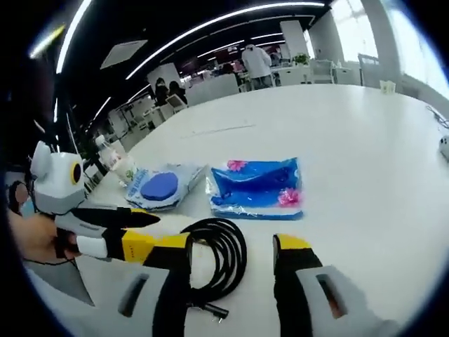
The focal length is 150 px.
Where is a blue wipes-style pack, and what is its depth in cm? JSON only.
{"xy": [245, 189], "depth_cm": 21.1}
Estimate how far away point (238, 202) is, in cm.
20.3
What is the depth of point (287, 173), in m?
0.185
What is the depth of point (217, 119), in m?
0.555
